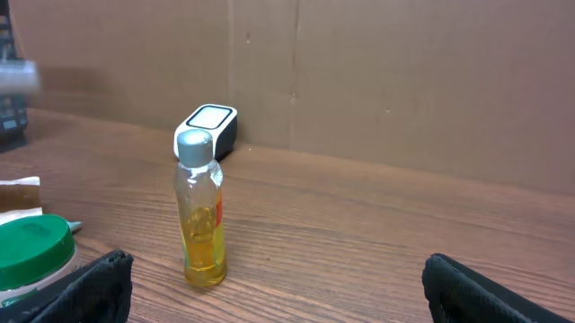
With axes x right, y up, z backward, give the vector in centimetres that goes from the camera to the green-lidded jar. [-19.5, -7.5, -22.9]
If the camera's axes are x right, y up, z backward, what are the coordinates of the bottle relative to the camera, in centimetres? [-7.7, -1.8, -26.0]
